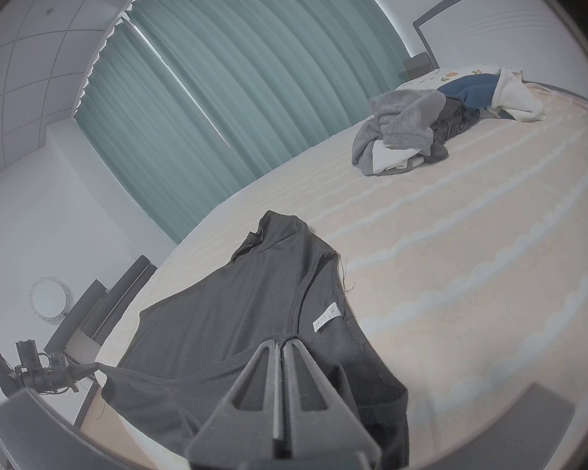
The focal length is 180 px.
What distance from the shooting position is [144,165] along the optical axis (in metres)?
1.647

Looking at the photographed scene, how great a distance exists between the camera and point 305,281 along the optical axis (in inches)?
8.85

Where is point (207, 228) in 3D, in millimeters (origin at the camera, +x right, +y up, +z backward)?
(-484, 42, -953)

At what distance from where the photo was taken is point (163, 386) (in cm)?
16.7

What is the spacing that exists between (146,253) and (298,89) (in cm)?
251.2

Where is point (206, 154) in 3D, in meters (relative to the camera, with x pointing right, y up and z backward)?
(-0.838, 0.795, -1.588)

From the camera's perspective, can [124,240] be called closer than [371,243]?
No

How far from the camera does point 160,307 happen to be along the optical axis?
412 millimetres

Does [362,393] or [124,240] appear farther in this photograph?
[124,240]

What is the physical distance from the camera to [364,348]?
12.8cm

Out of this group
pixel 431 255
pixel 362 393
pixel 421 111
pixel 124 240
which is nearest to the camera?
pixel 362 393

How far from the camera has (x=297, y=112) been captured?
4.327 feet

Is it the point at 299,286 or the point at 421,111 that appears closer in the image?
the point at 299,286

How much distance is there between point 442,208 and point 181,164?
2123 millimetres

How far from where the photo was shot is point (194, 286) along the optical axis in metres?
0.391

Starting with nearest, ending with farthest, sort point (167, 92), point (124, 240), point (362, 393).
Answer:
1. point (362, 393)
2. point (167, 92)
3. point (124, 240)

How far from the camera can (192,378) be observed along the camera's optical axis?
0.544 feet

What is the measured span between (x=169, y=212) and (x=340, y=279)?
248.8 cm

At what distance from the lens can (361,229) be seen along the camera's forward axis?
0.251m

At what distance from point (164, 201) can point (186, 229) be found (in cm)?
46.2

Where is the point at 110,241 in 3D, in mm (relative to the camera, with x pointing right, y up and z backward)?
(-2221, -44, -1567)

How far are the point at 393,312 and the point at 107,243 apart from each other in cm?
270.8

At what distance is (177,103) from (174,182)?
85.8 cm
